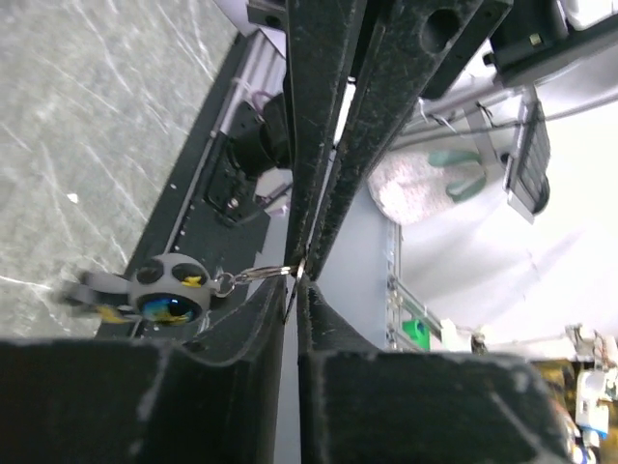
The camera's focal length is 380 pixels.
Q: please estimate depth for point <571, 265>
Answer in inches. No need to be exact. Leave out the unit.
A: 52
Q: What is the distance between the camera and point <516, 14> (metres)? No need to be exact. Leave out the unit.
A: 0.35
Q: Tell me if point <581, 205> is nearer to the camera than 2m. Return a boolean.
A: True
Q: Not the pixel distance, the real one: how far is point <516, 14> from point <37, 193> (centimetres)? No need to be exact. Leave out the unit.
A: 46
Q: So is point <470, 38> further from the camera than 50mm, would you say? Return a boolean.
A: True
